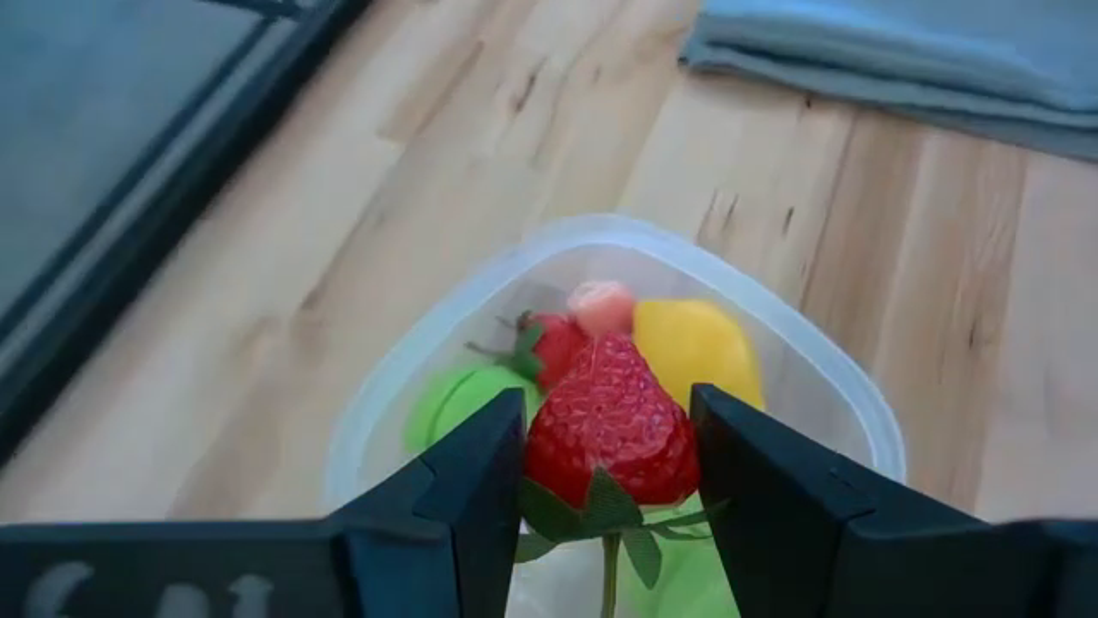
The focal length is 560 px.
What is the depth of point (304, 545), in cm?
3.5
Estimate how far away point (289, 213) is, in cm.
31.6
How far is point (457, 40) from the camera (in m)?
0.36
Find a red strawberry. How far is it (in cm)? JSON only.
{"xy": [611, 423], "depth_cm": 9.3}
